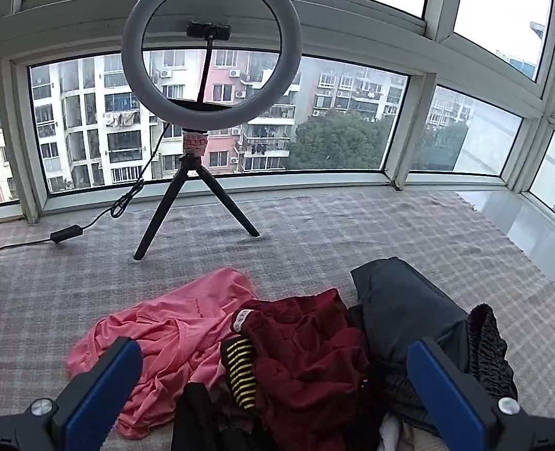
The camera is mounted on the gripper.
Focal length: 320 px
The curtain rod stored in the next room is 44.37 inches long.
camera to the tripod near <191, 162> distance pls
In inches, please. Roughly is fine. 19 in from the camera.
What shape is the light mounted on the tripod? It is shaped like a ring.
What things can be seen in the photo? Clothes, ring light, tripod, cable, checked cloth, windows, buildings, trees, gripper jaws
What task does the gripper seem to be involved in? Sorting or folding clothes
From where this photo was taken, how far away is the maroon garment near <314, 361>, in inches? Roughly is fine. 12 in.
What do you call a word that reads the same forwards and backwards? A palindrome
Who's closer to the camera, the surface at <519, 190> or the surface at <92, 398>? The surface at <92, 398>, it seems.
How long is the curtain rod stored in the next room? 44.37 inches
The surface at <368, 337> nearer to the lens than the surface at <467, 347>? (Y/N) N.
